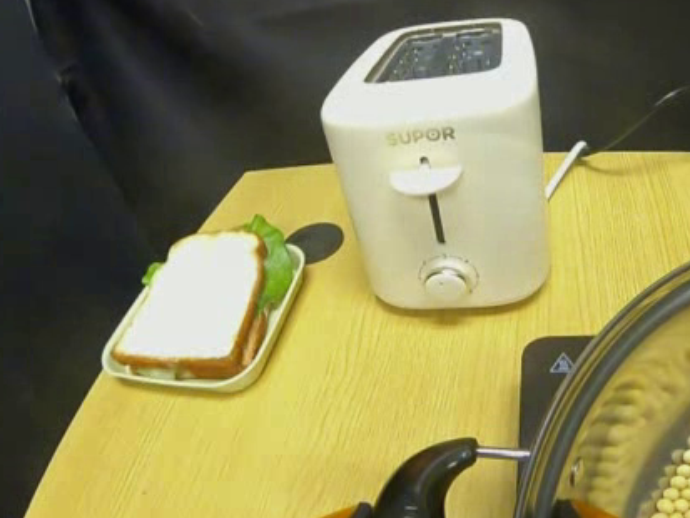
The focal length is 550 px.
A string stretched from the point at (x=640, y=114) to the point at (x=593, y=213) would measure 0.187 m.
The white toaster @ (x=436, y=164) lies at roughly 0.273 m from the camera.
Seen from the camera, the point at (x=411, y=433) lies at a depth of 0.278 m.
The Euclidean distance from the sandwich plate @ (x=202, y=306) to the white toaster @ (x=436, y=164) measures 0.187 m.
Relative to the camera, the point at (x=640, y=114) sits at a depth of 0.485 m.
